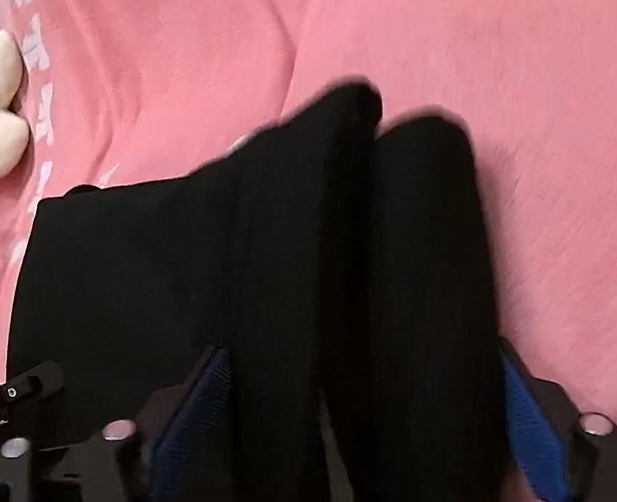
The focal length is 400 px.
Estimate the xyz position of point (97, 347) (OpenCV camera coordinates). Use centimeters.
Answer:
(-10.8, 4.9, 18.0)

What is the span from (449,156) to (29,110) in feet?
2.73

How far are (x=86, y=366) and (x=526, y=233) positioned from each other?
205 mm

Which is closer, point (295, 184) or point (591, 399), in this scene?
point (591, 399)

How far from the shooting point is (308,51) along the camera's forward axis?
0.966 ft

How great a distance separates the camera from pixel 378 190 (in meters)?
0.13

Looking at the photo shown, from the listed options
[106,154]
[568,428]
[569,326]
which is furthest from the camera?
[106,154]

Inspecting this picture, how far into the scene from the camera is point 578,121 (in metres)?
0.11

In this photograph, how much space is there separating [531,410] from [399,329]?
41 mm

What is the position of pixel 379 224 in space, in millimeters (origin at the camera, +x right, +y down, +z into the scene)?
(21, -8, 121)

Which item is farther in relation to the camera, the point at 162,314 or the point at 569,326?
the point at 162,314

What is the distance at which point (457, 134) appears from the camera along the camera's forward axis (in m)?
0.12

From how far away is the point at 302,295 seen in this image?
11.2 cm

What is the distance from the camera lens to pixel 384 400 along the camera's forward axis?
100mm

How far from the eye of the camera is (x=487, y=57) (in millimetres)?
149

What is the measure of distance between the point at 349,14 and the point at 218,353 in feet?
0.87

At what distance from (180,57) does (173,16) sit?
0.07 meters

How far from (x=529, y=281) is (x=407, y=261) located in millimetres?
38

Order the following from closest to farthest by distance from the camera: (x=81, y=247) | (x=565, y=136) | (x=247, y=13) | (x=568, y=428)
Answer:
(x=568, y=428) < (x=565, y=136) < (x=81, y=247) < (x=247, y=13)

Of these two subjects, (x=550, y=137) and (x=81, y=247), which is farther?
(x=81, y=247)

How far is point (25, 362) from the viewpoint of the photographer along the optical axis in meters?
0.20

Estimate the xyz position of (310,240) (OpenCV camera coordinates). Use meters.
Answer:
(0.001, -0.003, 0.116)

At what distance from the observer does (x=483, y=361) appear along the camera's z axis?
9.5 cm
